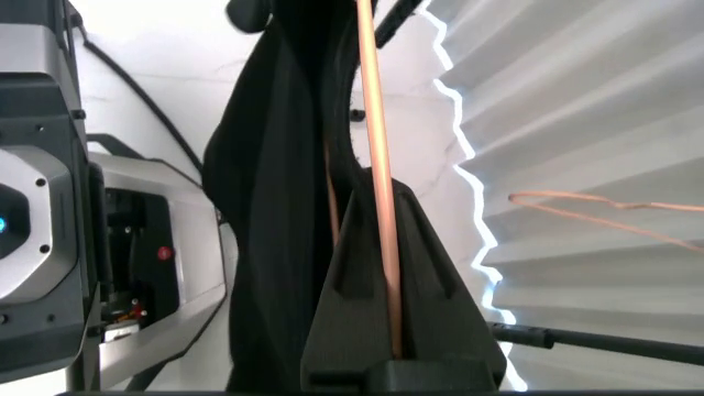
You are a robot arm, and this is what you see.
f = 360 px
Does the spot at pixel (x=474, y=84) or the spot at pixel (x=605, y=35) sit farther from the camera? The spot at pixel (x=474, y=84).
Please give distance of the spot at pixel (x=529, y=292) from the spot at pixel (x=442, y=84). 91 centimetres.
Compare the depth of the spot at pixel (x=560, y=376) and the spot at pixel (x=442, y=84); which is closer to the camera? The spot at pixel (x=560, y=376).
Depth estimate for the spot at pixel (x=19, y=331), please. 32 centimetres.
